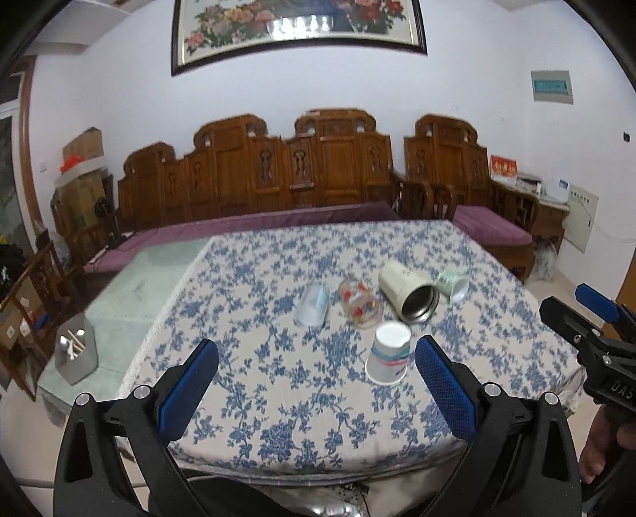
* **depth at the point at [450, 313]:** 47.1 centimeters
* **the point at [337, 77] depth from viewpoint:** 123.3 centimeters
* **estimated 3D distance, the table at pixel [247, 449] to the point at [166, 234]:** 148.8 centimeters
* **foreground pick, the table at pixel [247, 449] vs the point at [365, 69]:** The table at pixel [247, 449]
